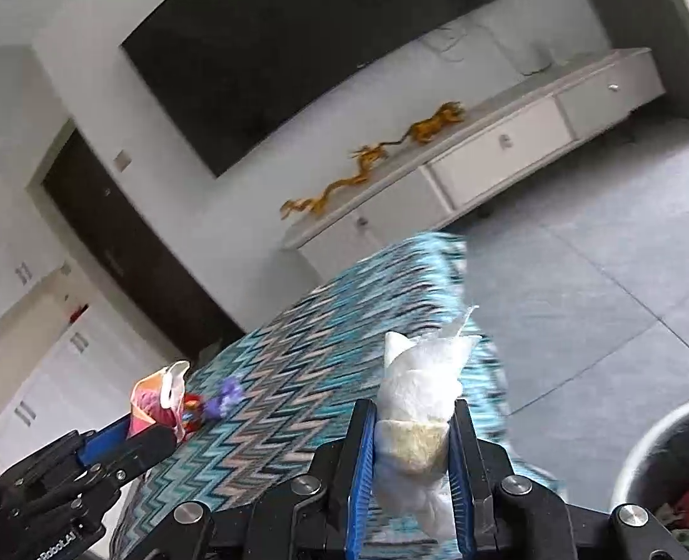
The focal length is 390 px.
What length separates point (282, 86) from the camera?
146.7cm

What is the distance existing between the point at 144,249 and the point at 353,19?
201.2 centimetres

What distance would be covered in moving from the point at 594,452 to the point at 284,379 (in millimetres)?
551

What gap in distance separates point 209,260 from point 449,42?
1510 mm

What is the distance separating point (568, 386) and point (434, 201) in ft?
3.003

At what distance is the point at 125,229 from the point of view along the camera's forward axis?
2.436 meters

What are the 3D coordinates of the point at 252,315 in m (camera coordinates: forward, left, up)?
(1.999, 0.490, -0.180)

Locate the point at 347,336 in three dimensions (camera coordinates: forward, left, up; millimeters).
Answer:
(450, -3, -66)

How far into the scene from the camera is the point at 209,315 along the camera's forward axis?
2.671 meters

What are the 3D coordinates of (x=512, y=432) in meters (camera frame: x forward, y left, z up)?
(0.696, -0.339, -0.314)

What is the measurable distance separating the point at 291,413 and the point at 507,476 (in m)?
0.355

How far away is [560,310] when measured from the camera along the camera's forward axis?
0.872 m

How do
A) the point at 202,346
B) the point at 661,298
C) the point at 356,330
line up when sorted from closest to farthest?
the point at 356,330 → the point at 661,298 → the point at 202,346

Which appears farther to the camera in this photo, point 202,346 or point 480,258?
point 202,346

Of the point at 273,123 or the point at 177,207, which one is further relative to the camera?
the point at 177,207

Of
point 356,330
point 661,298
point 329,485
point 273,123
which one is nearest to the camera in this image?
point 329,485

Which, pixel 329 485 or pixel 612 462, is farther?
pixel 612 462

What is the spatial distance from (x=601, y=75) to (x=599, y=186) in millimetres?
505

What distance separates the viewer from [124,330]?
257.0cm

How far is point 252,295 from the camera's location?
6.370 ft

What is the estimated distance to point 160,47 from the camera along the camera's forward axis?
1.358 metres

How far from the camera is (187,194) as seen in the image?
1720mm

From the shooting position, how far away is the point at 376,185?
1.415m
